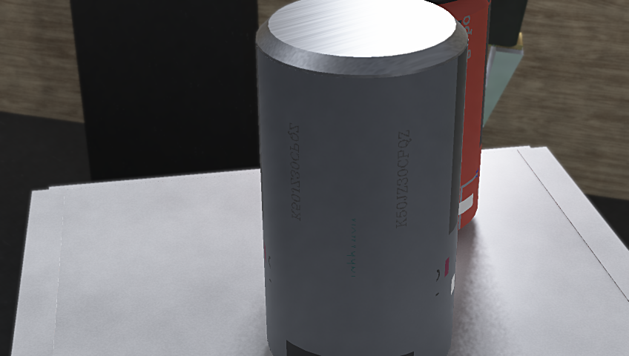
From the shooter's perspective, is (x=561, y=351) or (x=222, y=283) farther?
(x=222, y=283)

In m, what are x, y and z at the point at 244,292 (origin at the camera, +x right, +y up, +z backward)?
(-0.027, -0.044, -0.432)

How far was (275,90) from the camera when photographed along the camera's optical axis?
334mm

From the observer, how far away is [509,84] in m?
3.079

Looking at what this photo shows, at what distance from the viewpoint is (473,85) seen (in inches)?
17.08

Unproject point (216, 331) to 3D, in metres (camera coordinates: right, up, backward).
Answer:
(-0.036, -0.057, -0.409)

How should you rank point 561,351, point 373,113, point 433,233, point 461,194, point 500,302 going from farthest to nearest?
point 461,194
point 500,302
point 561,351
point 433,233
point 373,113

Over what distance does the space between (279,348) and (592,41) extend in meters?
2.707

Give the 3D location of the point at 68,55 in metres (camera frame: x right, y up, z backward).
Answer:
(-0.777, 0.388, -3.516)

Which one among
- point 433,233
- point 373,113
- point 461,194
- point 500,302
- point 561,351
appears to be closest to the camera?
point 373,113

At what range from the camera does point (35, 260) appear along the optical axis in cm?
45.3

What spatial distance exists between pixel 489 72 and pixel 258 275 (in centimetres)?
64.6

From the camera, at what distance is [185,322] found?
0.414 m

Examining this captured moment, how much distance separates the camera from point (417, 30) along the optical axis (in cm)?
33.8

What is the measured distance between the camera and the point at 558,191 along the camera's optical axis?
0.500 meters

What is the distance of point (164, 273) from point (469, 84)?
0.142 meters

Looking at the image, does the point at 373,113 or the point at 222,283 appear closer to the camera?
the point at 373,113

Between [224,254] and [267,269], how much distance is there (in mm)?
84

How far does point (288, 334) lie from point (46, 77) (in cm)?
334.3

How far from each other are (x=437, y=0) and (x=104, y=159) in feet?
8.748

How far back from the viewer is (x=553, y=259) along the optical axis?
1.476ft

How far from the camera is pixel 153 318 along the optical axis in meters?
0.417
